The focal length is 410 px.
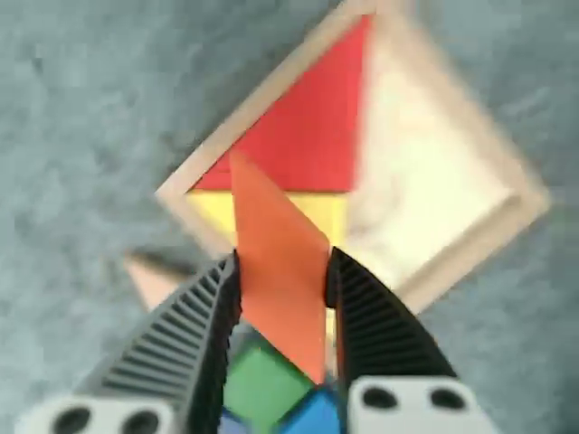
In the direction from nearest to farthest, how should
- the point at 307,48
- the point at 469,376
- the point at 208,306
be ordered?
the point at 208,306 < the point at 307,48 < the point at 469,376

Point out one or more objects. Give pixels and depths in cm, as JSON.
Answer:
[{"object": "orange parallelogram", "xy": [280, 271], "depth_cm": 12.4}, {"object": "red triangle", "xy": [308, 136], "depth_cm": 16.4}]

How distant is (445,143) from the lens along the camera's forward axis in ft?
0.559

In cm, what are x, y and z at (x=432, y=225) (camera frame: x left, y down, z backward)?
(-6.7, 0.5, -18.1)

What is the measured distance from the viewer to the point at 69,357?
0.698ft

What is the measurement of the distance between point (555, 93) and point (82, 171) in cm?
20.0

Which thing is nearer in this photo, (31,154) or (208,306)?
(208,306)

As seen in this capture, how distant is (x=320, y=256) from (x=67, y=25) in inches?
5.24

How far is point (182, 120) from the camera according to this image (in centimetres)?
17.2

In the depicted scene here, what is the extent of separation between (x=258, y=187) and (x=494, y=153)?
4.21 inches

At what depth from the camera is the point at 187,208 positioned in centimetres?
17.3

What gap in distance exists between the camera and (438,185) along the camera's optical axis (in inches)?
6.93

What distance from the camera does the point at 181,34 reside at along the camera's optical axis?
0.162 meters

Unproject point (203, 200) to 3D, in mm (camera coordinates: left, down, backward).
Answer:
(32, -5, -170)

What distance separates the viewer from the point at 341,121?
0.162m

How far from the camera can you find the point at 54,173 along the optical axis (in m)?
0.179

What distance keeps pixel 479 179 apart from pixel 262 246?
0.351ft
